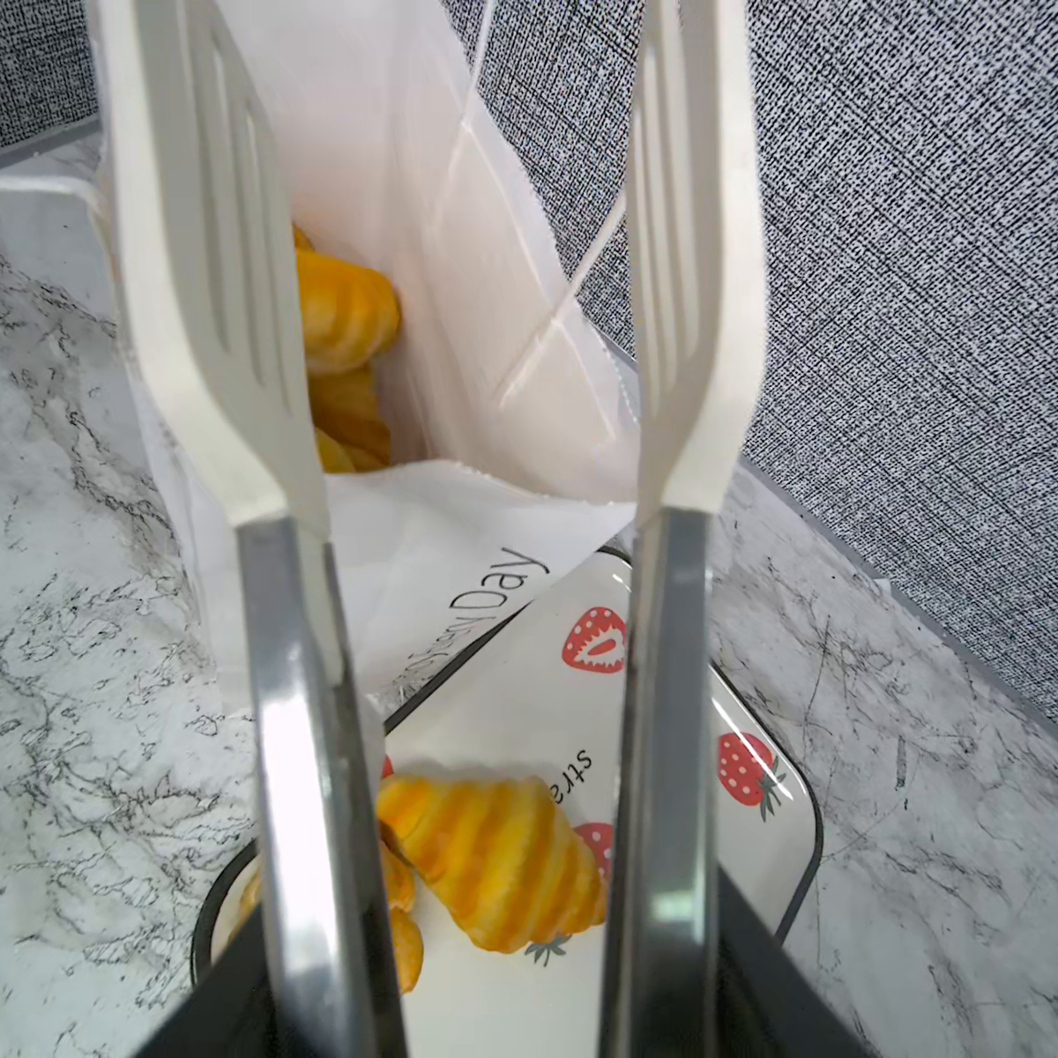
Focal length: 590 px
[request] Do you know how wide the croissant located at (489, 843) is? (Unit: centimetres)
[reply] 7.8
